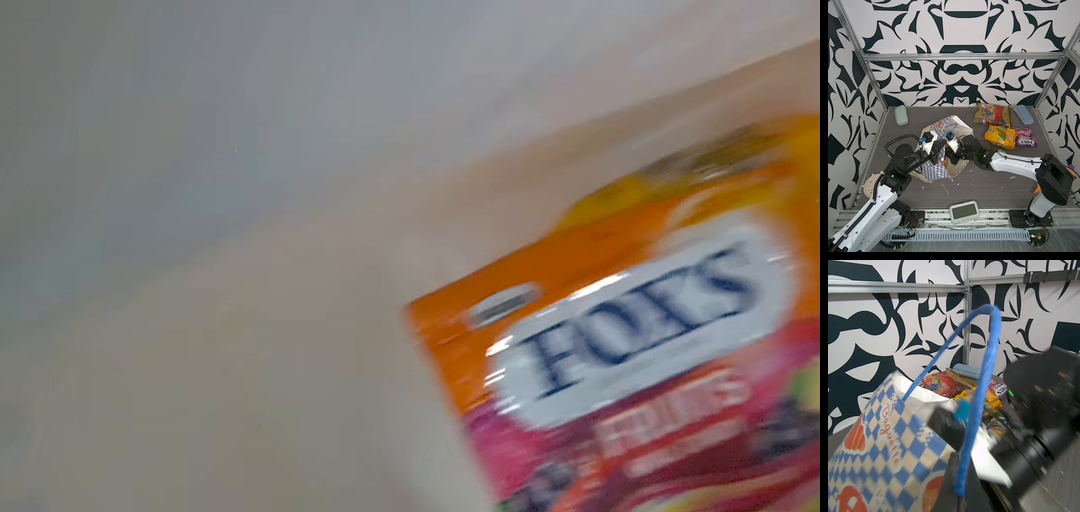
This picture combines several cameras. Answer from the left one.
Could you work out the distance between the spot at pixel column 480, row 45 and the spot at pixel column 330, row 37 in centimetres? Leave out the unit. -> 6.5
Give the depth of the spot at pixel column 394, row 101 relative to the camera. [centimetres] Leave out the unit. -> 25.4
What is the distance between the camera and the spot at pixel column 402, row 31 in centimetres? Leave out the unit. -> 25.6
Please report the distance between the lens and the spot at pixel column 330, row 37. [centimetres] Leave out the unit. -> 26.5
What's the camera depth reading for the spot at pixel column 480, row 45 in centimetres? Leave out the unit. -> 24.5
